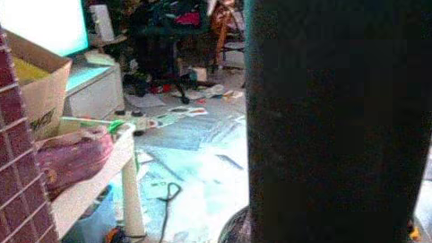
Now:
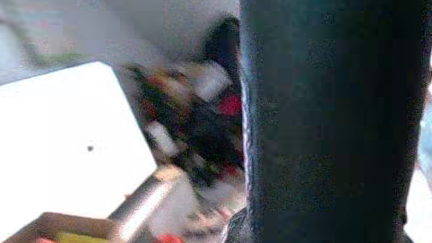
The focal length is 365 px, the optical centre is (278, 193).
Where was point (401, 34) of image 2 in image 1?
on the gripper
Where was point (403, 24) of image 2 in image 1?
on the gripper
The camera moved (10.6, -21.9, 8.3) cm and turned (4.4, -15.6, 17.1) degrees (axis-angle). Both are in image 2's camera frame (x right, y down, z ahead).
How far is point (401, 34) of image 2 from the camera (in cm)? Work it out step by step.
In image 1: it moves with the camera, so can't triangulate
Depth by eye: about 6.6 cm
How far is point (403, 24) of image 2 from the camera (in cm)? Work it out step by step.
In image 1: it moves with the camera, so can't triangulate
Depth by eye: about 6.5 cm
